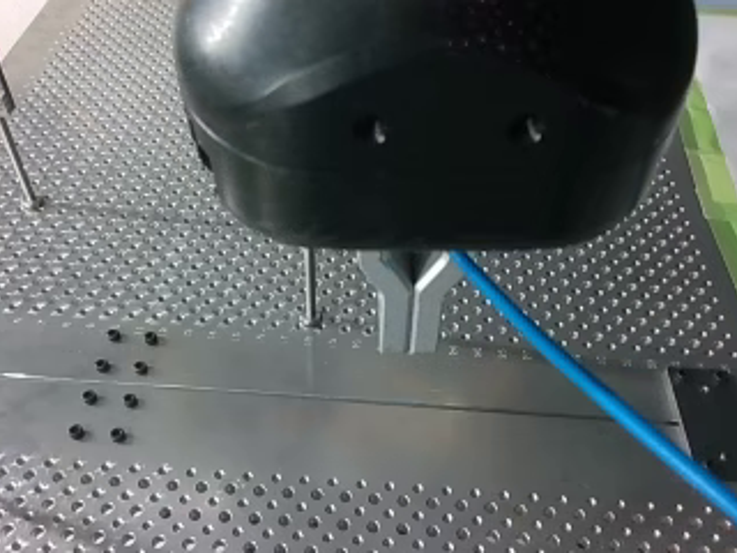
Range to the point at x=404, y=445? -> 50.9 cm
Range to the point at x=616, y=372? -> 56.5 cm
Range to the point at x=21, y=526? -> 45.4 cm
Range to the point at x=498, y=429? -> 52.2 cm
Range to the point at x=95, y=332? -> 56.7 cm
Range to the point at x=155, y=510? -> 46.6 cm
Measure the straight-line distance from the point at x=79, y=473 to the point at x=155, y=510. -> 6.3 cm
